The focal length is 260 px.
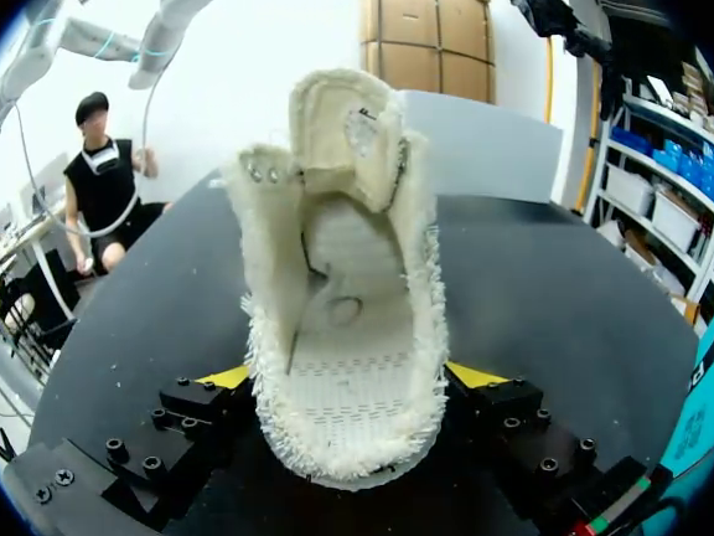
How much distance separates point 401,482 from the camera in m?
0.078

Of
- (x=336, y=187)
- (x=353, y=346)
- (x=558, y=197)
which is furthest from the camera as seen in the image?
(x=558, y=197)

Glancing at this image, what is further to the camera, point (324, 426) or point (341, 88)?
point (341, 88)

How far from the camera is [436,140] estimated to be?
300mm

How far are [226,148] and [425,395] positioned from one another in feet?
5.348

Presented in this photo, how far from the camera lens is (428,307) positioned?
88 mm

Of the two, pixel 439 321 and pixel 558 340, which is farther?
pixel 558 340

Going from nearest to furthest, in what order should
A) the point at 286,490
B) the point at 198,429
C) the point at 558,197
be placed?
the point at 198,429 < the point at 286,490 < the point at 558,197

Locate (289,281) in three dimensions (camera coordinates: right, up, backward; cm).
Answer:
(-3.4, -0.6, -13.0)

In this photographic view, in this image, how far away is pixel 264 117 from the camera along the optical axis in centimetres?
123.9

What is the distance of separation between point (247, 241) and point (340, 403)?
0.238 feet

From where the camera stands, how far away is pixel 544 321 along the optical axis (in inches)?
5.79

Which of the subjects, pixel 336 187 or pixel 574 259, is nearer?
pixel 336 187

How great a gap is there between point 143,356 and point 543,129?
539 mm

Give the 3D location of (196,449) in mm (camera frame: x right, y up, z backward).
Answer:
(-42, -48, -47)

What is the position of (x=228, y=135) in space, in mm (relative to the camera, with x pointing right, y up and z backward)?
(-737, 769, -1256)

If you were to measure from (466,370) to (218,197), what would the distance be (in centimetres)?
40.5

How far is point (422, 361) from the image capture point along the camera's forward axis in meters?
0.077

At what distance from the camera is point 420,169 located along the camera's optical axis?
0.323 ft

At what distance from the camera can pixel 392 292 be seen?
0.156 metres

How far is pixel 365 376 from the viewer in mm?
105

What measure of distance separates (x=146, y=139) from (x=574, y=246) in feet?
6.548

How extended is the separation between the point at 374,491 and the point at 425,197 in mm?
119
